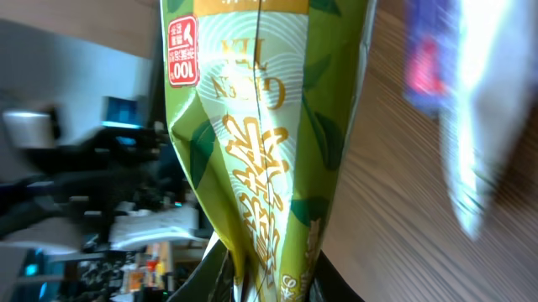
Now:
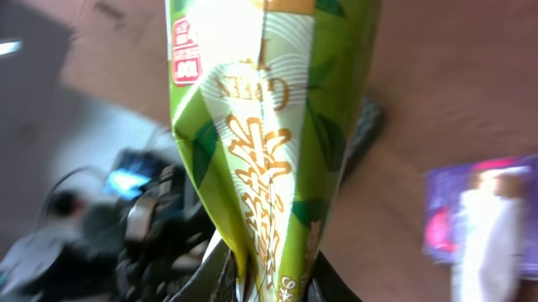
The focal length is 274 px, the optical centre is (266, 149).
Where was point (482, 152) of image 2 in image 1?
out of view
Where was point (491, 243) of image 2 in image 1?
[494, 50]
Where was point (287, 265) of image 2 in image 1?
moved
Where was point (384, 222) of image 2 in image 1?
[364, 90]
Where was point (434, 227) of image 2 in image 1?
[418, 66]
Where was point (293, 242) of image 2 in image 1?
moved
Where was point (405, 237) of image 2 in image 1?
[388, 99]
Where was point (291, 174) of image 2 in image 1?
moved
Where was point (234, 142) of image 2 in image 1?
moved
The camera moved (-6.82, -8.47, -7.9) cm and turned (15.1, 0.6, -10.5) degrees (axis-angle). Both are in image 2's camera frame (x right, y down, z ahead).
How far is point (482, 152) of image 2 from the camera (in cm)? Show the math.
In image 1: out of view, so can't triangulate
Depth ≈ 39.7 cm
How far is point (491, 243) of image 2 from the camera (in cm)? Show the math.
In image 1: (494, 50)
Lens distortion: small
With the camera's turn undone = (494, 50) rotated by (-15.1, -0.6, 10.5) degrees = (488, 166)
Disparity in y = 166 − 243 = -77 px
Pixels from centre = 166 − 149 = 17 px
Depth = (focal length × move down − pixels from centre × move ahead) ÷ disparity = (274 × (-8.47) − 17 × (-7.9)) ÷ (-77) = (-2320.78 − (-134.3)) ÷ (-77) = -2186.48 ÷ (-77) = 28.4 cm
